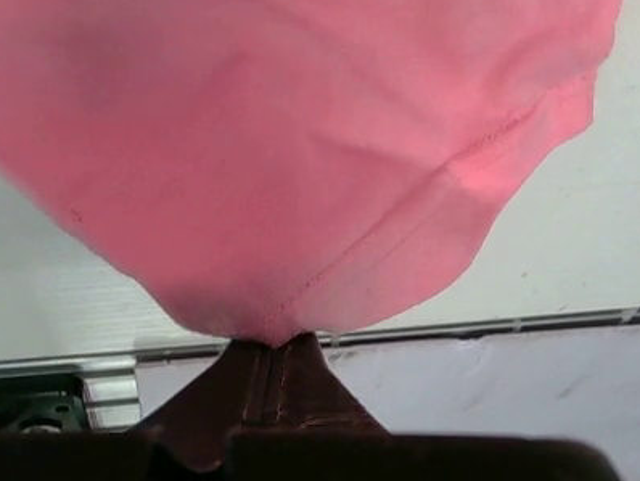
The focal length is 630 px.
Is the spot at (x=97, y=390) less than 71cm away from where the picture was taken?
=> yes
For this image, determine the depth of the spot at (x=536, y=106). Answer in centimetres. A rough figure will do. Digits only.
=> 19
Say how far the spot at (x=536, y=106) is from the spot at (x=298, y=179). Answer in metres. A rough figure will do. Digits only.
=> 0.07
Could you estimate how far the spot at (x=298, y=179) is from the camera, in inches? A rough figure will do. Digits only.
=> 7
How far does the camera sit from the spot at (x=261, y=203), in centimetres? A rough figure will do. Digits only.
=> 17
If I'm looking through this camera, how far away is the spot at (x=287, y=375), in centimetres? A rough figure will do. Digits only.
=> 10
